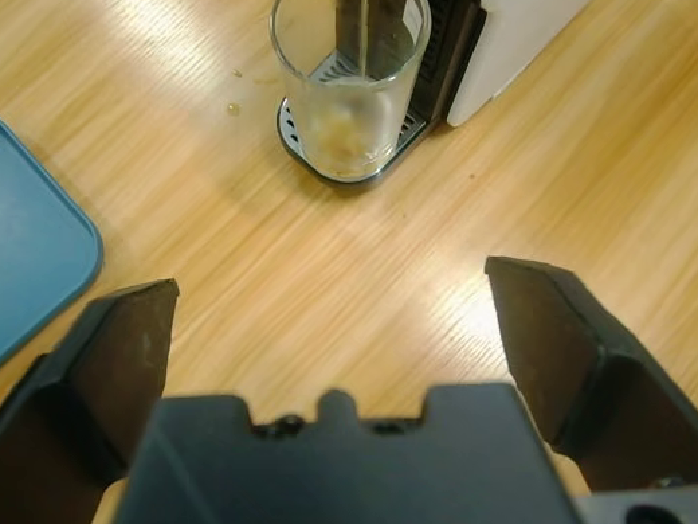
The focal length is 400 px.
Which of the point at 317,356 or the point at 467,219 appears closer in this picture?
the point at 317,356

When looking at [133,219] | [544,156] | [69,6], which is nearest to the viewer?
[133,219]

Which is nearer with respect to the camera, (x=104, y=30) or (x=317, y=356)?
(x=317, y=356)

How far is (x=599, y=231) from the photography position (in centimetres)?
28.6

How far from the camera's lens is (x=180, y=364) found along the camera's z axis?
24.9cm

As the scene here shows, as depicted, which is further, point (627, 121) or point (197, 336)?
point (627, 121)

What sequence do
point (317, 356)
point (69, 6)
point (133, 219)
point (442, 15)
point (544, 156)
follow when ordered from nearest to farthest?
point (442, 15)
point (317, 356)
point (133, 219)
point (544, 156)
point (69, 6)

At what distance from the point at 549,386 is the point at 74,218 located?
306 millimetres

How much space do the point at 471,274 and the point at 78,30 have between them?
1.161ft

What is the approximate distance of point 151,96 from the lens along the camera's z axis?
30.6cm

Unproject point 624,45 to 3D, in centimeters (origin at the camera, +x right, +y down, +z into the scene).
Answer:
(21.1, -16.5, 33.4)

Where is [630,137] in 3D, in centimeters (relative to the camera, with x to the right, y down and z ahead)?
(20.3, -8.8, 30.9)

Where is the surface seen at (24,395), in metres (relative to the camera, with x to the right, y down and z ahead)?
(-0.057, 0.023, 0.065)

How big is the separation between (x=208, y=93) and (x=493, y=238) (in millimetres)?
232

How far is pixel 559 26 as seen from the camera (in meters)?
0.316

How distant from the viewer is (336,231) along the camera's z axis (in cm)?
28.0

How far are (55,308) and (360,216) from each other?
0.211 metres

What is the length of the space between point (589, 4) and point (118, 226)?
39.8 centimetres

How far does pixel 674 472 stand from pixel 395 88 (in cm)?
18.5

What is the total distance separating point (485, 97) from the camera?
0.296m

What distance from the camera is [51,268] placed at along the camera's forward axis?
262mm

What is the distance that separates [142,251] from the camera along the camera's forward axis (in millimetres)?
270

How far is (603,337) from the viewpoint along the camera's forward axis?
77 millimetres
